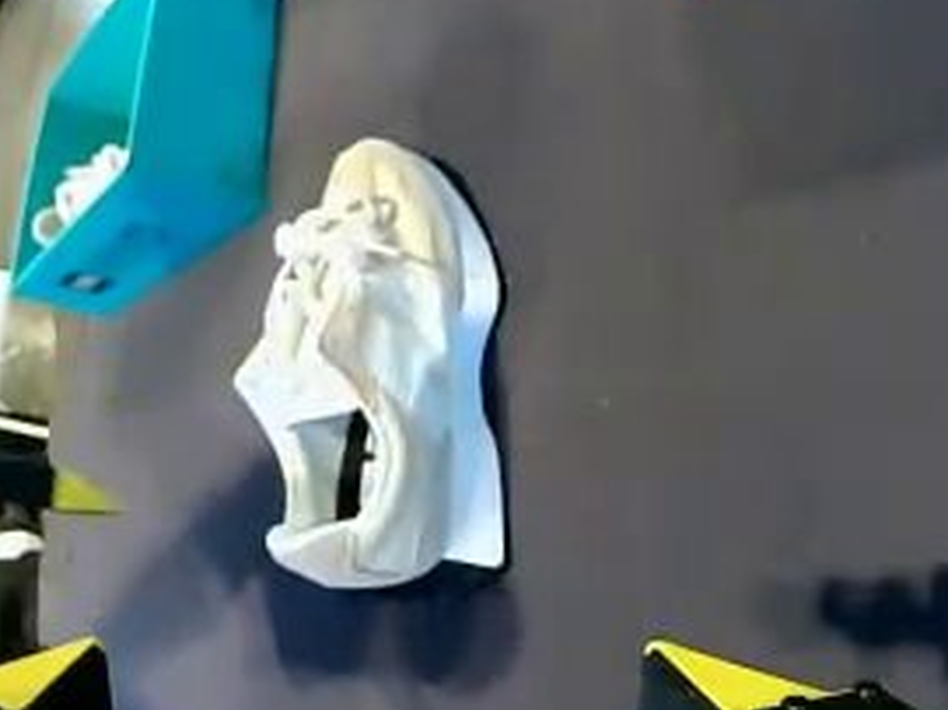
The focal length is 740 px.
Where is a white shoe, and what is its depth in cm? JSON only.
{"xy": [365, 368], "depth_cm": 36.9}
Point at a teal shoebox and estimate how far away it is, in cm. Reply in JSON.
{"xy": [169, 78], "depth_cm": 59.4}
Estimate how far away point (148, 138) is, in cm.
57.2
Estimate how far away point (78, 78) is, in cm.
84.5
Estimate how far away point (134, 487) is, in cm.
77.5
